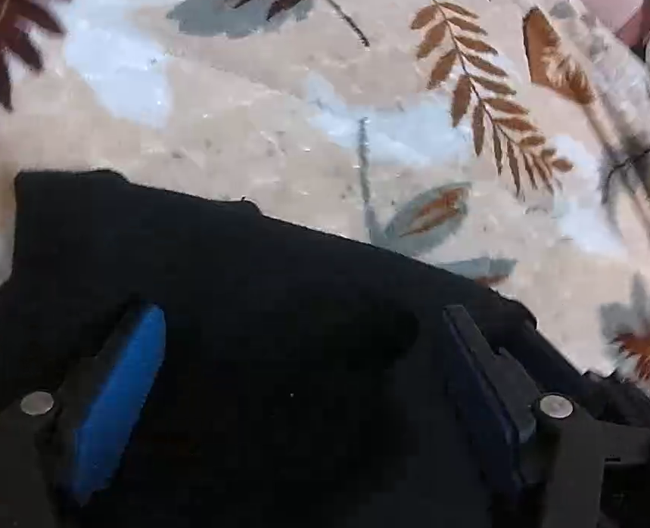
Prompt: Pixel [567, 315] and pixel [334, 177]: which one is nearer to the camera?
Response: pixel [334, 177]

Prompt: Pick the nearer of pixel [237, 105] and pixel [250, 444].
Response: pixel [250, 444]

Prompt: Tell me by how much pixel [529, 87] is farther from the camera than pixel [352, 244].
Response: 167 millimetres

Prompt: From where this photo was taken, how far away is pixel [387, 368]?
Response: 154 millimetres

